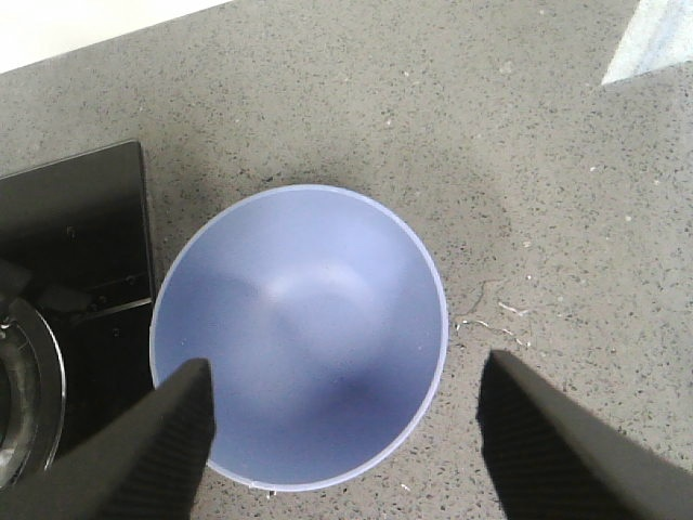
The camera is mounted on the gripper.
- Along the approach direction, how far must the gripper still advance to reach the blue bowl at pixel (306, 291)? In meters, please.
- 0.206 m.
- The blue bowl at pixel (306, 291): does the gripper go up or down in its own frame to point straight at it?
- Down.
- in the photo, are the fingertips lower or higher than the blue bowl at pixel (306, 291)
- Lower.
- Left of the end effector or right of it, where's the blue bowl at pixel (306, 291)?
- Left.
